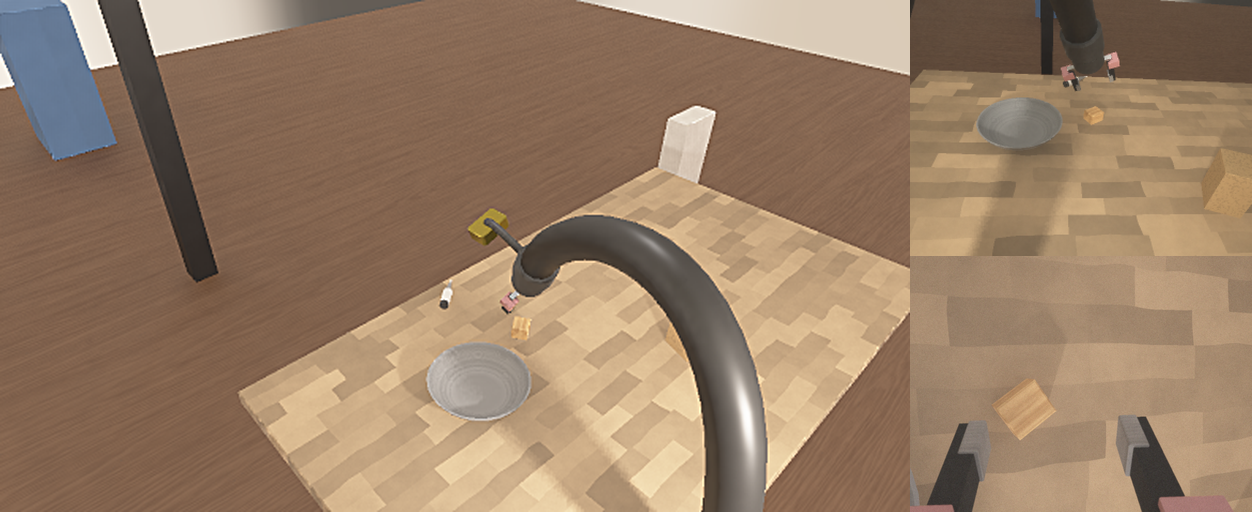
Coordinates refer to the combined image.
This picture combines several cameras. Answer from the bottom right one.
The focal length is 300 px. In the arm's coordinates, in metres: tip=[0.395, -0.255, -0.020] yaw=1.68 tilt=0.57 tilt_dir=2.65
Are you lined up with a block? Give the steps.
Block: pixel (1024, 408)
Spot straight below the gripper: (1018, 412)
Error right in the picture ≈ 0.005 m
Error up in the picture ≈ 0.002 m
Picture right, in the arm's axes = (cos(yaw), sin(yaw)) = (cos(1.68), sin(1.68)) = (-0.109, 0.994)
Picture up, in the arm's axes = (-sin(yaw), cos(yaw)) = (-0.994, -0.109)
Move = error right * picture right + error up * picture up = 0.005 * (-0.109, 0.994) + 0.002 * (-0.994, -0.109) = (-0.003, 0.005) m
Target = tip + move = (0.395, -0.255) + (-0.003, 0.005) = (0.392, -0.250) m
Distance to move = sqrt((-0.003)^2 + 0.005^2) = 0.006 m
Lined up (within 0.02 m)? 0.006 < 0.02, so yes
